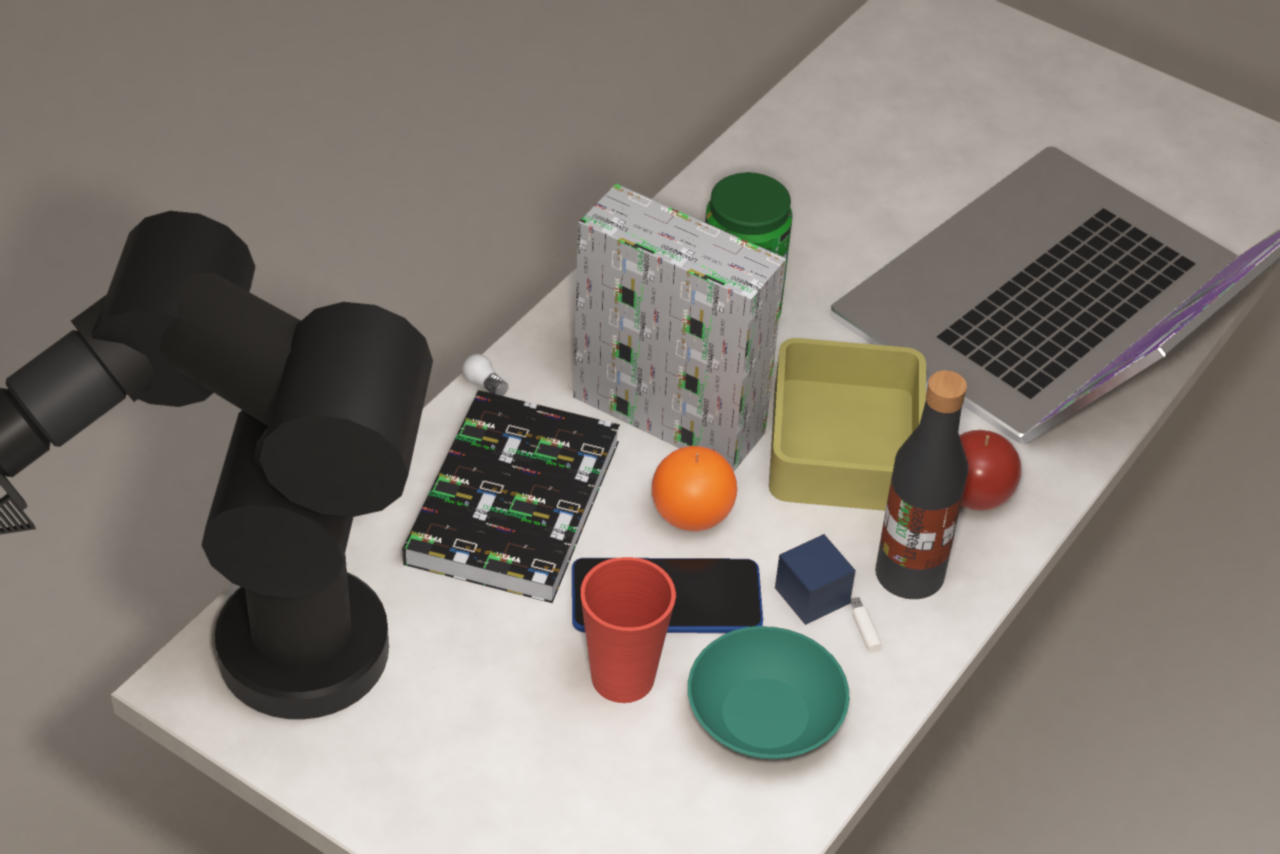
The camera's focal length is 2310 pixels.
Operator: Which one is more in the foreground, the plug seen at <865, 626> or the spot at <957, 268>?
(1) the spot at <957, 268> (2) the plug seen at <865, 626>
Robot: 2
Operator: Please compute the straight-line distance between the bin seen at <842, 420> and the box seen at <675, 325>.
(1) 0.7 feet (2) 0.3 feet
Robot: 1
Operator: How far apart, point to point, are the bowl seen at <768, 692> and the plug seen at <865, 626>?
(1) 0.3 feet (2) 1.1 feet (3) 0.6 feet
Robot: 1
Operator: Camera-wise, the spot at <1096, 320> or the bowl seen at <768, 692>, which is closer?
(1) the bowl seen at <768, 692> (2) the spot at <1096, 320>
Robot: 1
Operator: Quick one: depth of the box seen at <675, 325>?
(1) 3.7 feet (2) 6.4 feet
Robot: 2
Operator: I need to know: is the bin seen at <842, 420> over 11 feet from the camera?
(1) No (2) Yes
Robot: 1
